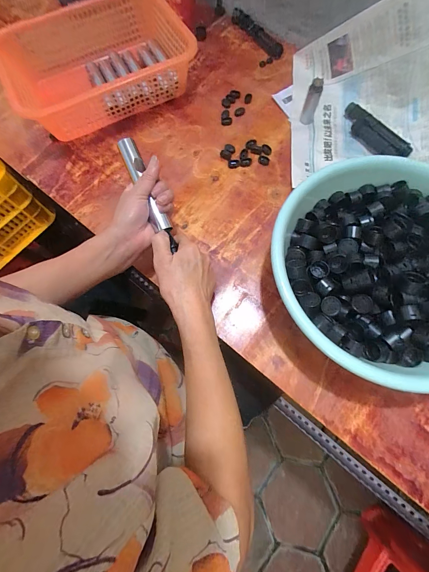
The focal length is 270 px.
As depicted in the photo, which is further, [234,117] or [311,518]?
[311,518]

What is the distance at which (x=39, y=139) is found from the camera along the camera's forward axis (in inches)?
20.53

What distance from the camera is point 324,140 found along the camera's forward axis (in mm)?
498

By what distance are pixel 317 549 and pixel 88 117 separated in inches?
50.34

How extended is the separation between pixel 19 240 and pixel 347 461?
1102 millimetres

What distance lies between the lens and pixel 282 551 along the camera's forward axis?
2.818 ft

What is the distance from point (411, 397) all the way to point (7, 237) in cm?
87.3

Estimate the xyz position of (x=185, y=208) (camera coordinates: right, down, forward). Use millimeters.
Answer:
(-50, -137, 468)

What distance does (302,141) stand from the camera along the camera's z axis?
50.0cm

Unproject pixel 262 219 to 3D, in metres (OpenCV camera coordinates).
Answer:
(0.082, -0.115, 0.457)

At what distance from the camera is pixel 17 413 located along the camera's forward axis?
197 millimetres

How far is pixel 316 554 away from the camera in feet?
2.780

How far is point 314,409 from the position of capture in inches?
14.77

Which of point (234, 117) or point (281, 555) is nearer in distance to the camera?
point (234, 117)

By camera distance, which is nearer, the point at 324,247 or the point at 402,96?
the point at 324,247

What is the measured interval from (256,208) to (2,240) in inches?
24.56

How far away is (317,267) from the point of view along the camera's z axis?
367mm

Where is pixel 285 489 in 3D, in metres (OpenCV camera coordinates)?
(0.235, 0.665, 0.930)

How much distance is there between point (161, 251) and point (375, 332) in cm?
29.5

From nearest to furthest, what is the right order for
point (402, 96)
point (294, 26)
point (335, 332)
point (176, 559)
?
point (176, 559) < point (335, 332) < point (402, 96) < point (294, 26)

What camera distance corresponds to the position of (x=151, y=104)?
531 mm

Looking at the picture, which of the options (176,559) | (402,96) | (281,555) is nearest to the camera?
(176,559)

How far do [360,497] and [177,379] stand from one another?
849 mm
